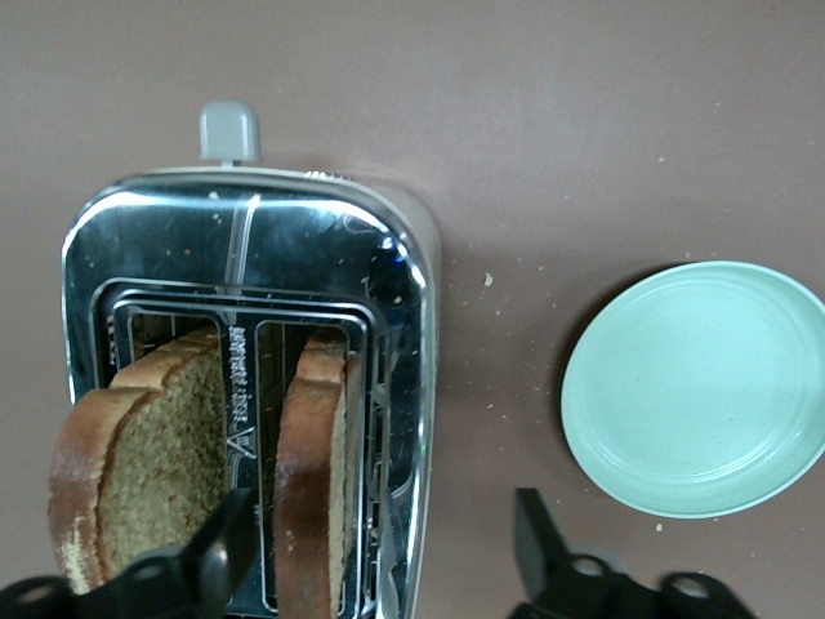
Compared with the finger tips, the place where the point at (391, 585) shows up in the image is lower.
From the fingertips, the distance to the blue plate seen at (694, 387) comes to 30 cm.
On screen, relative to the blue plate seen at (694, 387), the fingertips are lower.
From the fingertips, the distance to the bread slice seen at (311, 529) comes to 3 cm.
